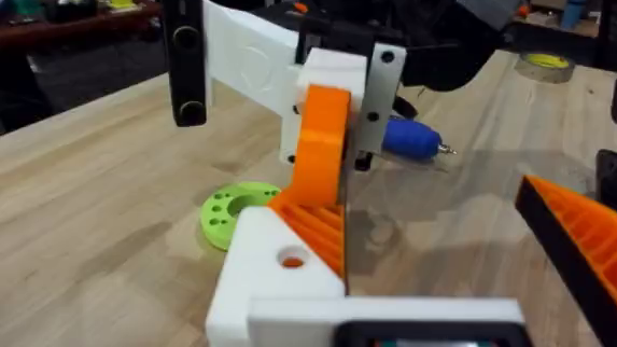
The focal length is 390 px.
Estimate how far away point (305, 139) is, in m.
0.164
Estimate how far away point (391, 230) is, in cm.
40.4
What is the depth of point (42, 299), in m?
0.318
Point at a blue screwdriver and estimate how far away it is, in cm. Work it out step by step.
Location: (408, 137)
Endpoints: (414, 161), (425, 125)
Size in the image = sqrt((425 - 414)**2 + (161 - 125)**2) = 38 px
Real size ~ 4.8 cm
Depth = focal length * real size / size in the image = 390 * 4.8 / 38 = 49.3 cm
